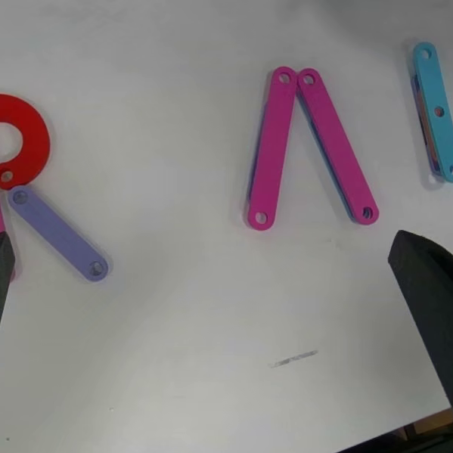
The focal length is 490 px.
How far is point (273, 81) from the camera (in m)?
0.375
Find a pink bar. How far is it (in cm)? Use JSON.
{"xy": [336, 148], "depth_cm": 37.6}
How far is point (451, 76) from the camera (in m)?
0.415
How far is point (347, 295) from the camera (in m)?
0.371
